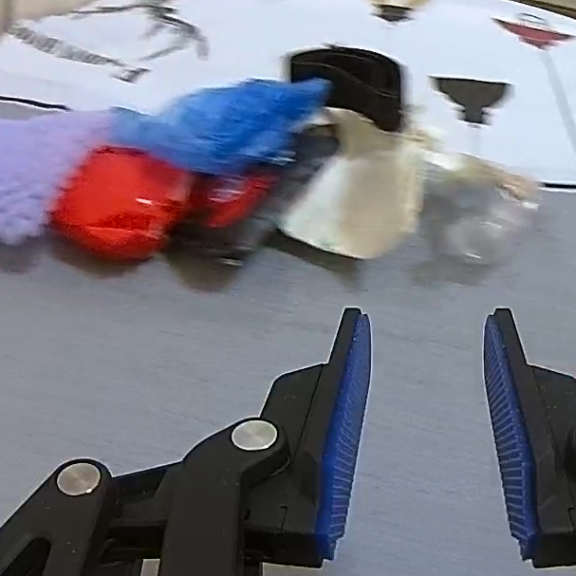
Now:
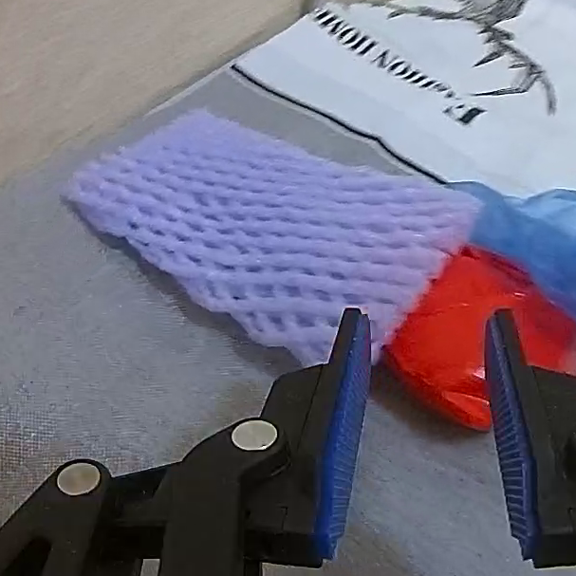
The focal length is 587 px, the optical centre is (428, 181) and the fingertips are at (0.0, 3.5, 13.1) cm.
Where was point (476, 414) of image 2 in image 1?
[117, 241]
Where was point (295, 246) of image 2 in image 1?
out of view
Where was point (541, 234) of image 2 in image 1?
[155, 122]
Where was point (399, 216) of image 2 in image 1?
[56, 135]
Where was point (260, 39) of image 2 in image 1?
out of view
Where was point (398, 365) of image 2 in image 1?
[61, 222]
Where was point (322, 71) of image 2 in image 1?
[18, 71]
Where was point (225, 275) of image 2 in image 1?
out of view
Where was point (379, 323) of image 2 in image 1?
[46, 199]
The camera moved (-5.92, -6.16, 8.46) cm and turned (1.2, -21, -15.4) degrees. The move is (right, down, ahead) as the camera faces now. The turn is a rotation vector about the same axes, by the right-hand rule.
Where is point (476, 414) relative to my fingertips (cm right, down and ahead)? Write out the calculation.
In image 1: (117, 241)
Lens distortion: too large to triangulate
Depth by eye ~ 15.8 cm
Right of the camera ~ 1.4 cm
Down from the camera ~ 6.7 cm
Offset = (right, down, depth) - fingertips = (1.4, 6.7, 15.8) - (0.0, 3.5, 13.1) = (1.4, 3.2, 2.7) cm
Between the fingers? no
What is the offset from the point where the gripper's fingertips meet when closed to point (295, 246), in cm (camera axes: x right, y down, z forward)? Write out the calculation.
In image 1: out of view, so can't triangulate
Depth by eye ~ 19.0 cm
Right of the camera = (x - centre x) * depth / focal length = (295 - 428) * 19.0 / 587 = -4.3 cm
Down from the camera = (y - centre y) * depth / focal length = (246 - 181) * 19.0 / 587 = 2.1 cm
Offset = (right, down, depth) - fingertips = (-4.3, 2.1, 19.0) - (0.0, 3.5, 13.1) = (-4.3, -1.4, 5.9) cm
Between the fingers? no
